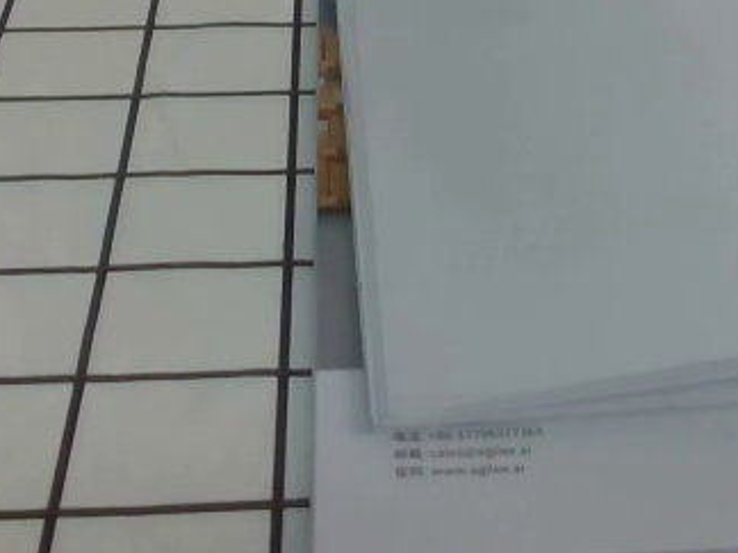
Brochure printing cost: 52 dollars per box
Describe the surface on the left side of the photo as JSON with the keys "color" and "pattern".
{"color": "white", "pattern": "dark grid lines"}

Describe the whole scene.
A stack of white sheets lies over a white and grey printed page, covering much of the right side of the view. A few small lines of contact details, including a web address, show below the stack's lower edge. On the left is a pale surface crossed by dark grid lines.

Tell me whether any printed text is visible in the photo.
Yes, there is.

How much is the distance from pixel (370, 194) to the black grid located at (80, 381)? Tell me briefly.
Just about 9.7 cm.

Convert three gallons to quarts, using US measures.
12 quarts

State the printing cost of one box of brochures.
52 dollars

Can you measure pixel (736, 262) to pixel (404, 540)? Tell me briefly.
About 11.4 cm, straight-line.

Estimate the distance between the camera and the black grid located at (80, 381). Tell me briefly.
35.4 cm from the camera.

